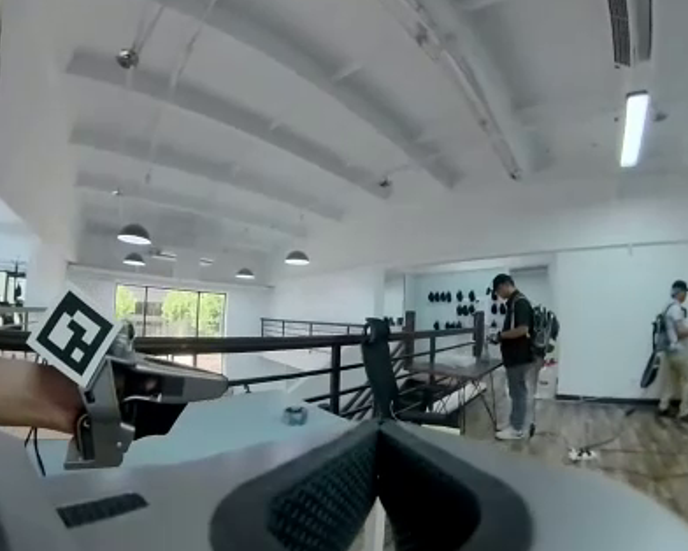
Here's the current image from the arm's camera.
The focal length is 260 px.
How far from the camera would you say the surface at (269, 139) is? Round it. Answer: 12 ft
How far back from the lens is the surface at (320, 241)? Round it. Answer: 22 ft
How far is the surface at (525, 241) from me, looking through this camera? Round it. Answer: 11 ft
